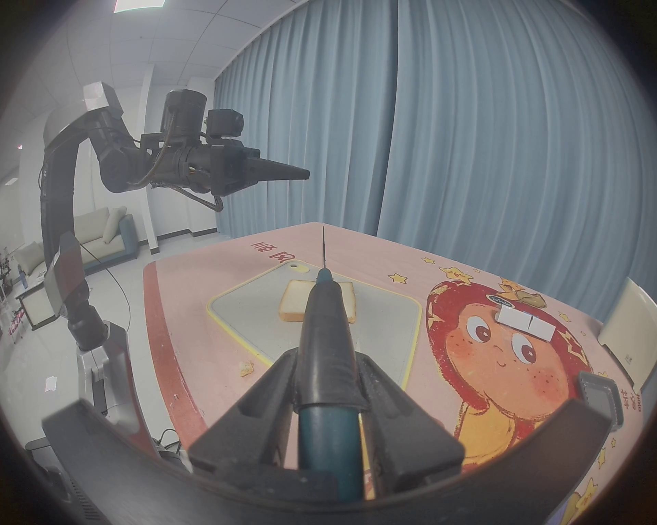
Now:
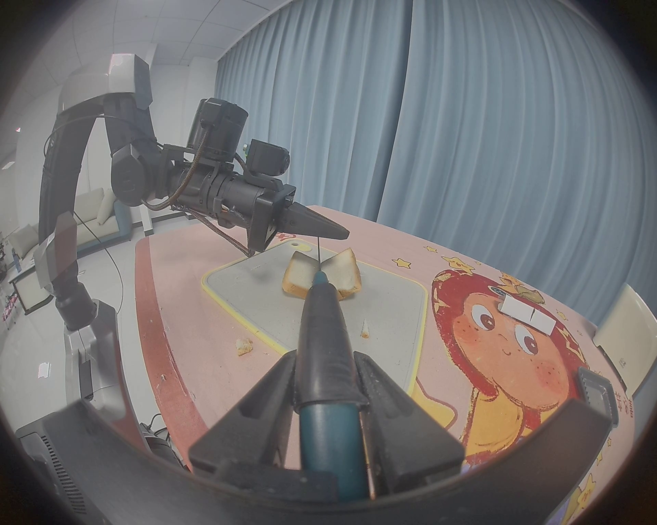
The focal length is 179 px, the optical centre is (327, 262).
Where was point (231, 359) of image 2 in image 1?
[235, 380]
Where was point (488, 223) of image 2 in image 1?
[488, 227]
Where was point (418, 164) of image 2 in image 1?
[414, 173]
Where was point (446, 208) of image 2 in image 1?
[445, 215]
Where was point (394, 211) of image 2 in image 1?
[393, 224]
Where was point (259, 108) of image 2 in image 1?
[258, 126]
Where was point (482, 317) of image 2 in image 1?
[478, 329]
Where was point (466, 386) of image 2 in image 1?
[456, 400]
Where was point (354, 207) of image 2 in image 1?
[354, 222]
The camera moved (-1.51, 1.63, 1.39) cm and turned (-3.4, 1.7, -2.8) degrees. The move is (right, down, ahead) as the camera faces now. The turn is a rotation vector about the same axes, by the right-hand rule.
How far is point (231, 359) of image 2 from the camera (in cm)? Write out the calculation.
In image 1: (235, 380)
Lens distortion: too large to triangulate
Estimated depth ≈ 12.2 cm
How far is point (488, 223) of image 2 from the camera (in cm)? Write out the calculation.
In image 1: (488, 227)
Lens distortion: too large to triangulate
Estimated depth ≈ 67.3 cm
